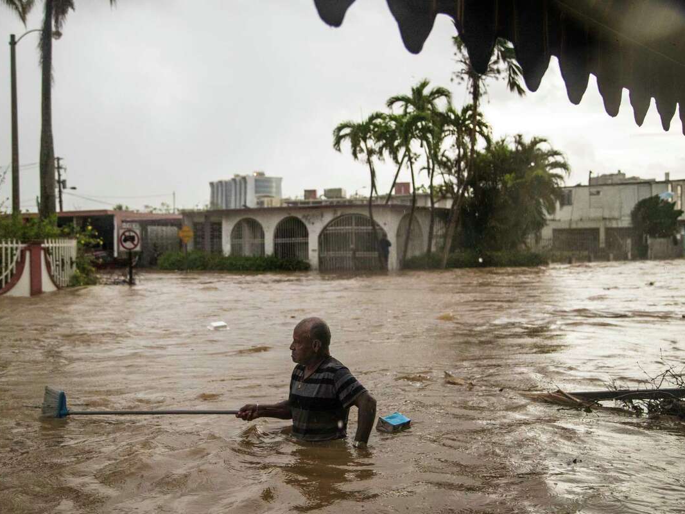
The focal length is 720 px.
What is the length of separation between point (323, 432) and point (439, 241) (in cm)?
3296

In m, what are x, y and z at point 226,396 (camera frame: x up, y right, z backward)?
(-1.30, -1.08, -6.72)

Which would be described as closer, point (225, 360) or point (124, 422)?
point (124, 422)

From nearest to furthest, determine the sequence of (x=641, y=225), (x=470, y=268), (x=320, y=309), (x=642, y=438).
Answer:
(x=642, y=438), (x=320, y=309), (x=470, y=268), (x=641, y=225)

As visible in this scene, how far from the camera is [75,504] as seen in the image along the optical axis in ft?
12.5

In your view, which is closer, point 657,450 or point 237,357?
point 657,450

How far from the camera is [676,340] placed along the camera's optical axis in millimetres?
9268

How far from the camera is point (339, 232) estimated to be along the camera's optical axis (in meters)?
34.1

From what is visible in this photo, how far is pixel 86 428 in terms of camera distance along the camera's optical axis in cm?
547

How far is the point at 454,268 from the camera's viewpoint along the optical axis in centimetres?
3297

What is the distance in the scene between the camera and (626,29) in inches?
77.9

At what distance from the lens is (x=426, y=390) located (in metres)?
6.76

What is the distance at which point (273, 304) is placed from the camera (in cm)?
1597

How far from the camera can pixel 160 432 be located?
17.7ft

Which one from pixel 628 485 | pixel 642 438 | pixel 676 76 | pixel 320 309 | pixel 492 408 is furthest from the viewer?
pixel 320 309

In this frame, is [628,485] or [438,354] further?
[438,354]

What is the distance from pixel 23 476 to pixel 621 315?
10.4 metres

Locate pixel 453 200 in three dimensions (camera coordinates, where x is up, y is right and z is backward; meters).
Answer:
(2.67, 5.22, -33.95)

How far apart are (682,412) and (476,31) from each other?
4693mm

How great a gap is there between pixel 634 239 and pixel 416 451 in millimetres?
46339

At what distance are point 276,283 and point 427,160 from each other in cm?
1131

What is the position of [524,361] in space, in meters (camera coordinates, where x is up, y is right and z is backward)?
(-1.17, 2.03, -8.10)

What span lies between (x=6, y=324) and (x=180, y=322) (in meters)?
2.87
